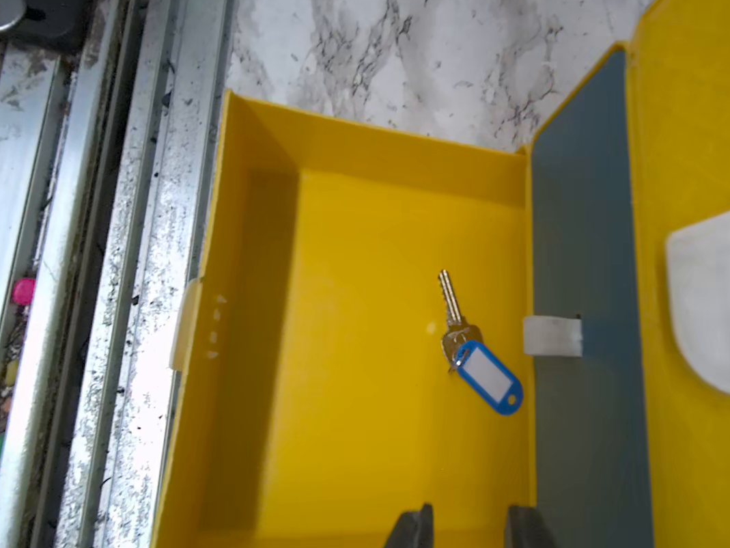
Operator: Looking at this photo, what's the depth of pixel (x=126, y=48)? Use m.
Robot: around 0.296 meters
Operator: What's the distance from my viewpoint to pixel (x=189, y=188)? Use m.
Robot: around 0.284 meters
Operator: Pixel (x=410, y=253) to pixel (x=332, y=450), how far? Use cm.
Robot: around 10.9 centimeters
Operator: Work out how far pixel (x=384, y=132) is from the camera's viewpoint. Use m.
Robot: around 0.225 meters
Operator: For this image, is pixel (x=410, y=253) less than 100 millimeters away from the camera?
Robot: no
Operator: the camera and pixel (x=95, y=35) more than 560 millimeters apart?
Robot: no
